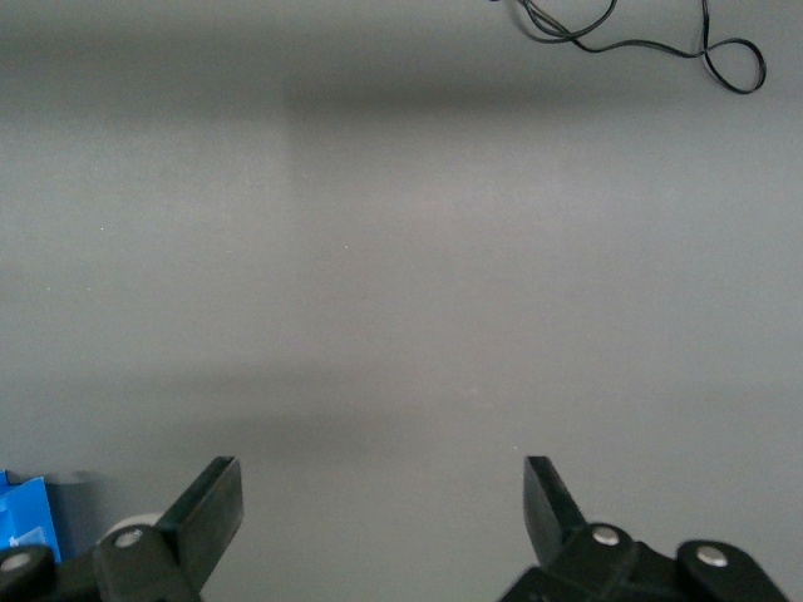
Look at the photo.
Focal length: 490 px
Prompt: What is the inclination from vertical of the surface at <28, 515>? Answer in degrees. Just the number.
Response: 5

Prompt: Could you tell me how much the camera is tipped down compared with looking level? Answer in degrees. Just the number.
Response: 83

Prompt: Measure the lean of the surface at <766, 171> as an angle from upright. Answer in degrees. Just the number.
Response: 90

